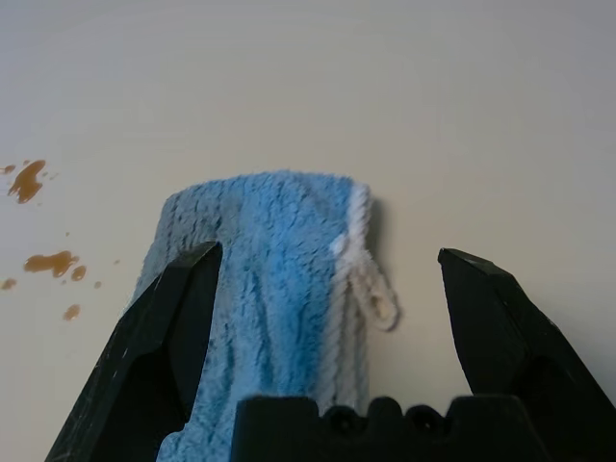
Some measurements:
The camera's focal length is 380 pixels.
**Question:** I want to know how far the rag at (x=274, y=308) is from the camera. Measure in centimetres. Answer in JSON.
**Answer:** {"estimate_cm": 17.1}

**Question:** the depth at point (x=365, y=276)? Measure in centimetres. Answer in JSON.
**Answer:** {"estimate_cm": 17.4}

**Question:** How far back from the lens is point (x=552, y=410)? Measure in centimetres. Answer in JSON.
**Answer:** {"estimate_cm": 7.4}

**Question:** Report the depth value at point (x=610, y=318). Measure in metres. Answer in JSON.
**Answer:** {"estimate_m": 0.149}

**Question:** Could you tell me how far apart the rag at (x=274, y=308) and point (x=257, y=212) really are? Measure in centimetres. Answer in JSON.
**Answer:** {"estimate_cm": 5.4}

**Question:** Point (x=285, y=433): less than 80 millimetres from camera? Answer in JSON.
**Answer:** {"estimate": true}

